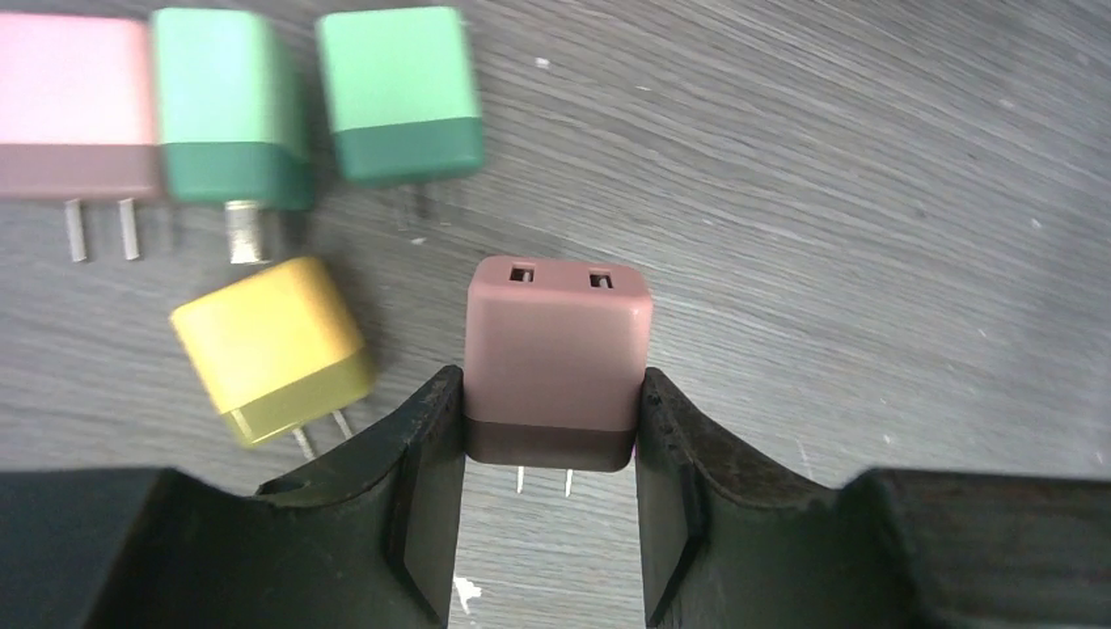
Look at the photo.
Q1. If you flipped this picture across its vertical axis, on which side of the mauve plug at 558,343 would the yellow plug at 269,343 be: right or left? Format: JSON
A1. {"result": "right"}

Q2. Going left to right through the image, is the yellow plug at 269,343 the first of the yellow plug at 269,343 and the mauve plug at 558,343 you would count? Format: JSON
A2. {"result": "yes"}

